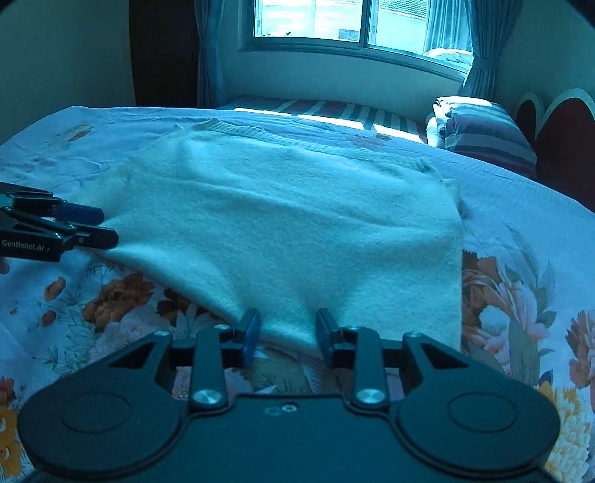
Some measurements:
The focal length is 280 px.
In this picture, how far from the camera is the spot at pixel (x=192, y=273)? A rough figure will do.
~17 cm.
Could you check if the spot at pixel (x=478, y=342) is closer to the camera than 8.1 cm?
No.
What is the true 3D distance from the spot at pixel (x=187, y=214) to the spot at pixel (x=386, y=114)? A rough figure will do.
~181 cm.
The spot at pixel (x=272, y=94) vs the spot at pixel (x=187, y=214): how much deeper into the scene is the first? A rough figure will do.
~162 cm.
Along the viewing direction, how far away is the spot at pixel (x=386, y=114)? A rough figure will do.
~161 cm.
